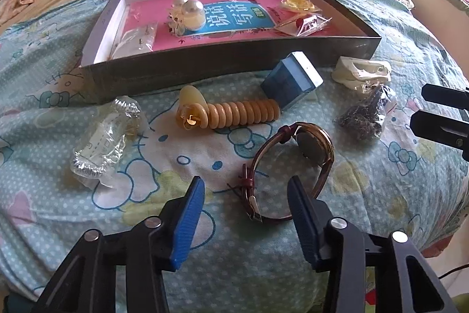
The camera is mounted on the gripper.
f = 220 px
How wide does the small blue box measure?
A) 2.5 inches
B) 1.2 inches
B
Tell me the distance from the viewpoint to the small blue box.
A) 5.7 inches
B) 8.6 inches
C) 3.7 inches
A
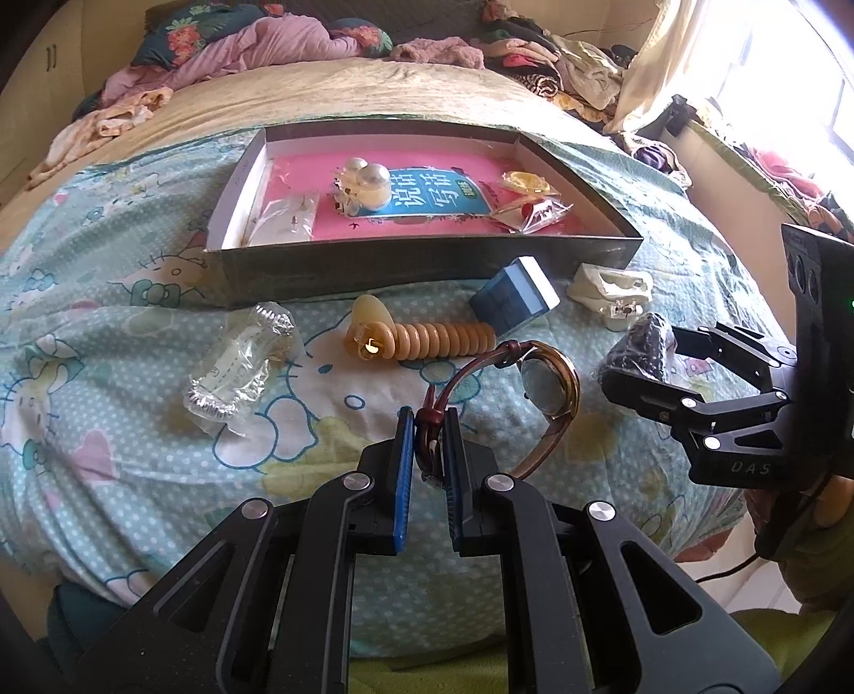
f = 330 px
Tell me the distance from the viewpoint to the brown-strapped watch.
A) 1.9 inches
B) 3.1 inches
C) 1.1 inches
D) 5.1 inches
D
